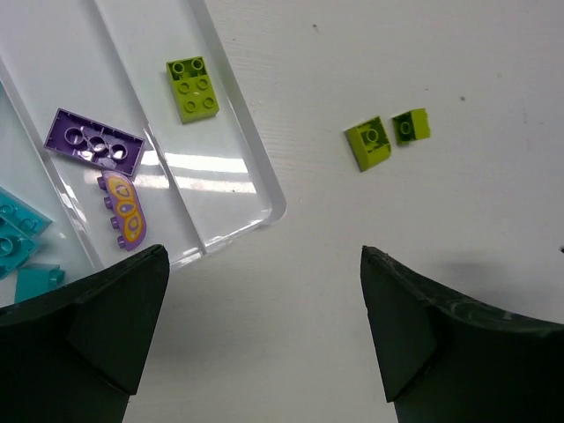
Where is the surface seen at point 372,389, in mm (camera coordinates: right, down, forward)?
(106, 192, 376)

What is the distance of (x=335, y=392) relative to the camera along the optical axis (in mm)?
360

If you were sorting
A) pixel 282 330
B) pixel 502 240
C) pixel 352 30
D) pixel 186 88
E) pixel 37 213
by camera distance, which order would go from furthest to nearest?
1. pixel 502 240
2. pixel 352 30
3. pixel 282 330
4. pixel 186 88
5. pixel 37 213

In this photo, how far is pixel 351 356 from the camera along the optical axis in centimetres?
36.7

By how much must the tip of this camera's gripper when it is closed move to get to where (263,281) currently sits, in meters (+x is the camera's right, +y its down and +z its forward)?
(-0.006, 0.048, 0.185)

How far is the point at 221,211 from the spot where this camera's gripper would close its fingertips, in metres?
0.175

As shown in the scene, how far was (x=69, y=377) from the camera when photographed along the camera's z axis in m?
0.079

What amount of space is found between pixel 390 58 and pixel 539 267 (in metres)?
0.349

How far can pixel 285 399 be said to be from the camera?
0.342 meters

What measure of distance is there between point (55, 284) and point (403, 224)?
0.338 meters

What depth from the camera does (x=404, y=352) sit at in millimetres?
97

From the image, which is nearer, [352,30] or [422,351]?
[422,351]

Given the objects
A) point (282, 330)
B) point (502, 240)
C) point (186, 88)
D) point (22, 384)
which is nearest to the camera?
point (22, 384)

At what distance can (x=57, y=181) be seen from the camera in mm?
271

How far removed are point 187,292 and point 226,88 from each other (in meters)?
0.188

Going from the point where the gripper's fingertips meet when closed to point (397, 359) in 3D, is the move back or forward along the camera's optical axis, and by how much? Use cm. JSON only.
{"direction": "back", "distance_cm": 4.7}

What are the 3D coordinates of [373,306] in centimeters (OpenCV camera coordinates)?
(3.6, 3.4, 12.8)

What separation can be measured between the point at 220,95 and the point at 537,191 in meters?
0.441

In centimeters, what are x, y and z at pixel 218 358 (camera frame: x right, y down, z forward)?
(-5.2, 13.3, 31.9)

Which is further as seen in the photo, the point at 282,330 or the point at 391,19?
the point at 391,19

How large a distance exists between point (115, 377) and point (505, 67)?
54.5 centimetres

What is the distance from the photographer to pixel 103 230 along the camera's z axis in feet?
0.930

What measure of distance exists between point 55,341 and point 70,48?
0.282m

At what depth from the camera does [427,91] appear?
0.402 m

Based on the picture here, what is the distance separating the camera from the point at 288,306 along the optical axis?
0.343 meters

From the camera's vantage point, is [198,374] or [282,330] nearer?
[198,374]

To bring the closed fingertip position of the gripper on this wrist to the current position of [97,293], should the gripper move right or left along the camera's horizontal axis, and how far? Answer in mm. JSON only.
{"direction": "left", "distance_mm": 42}
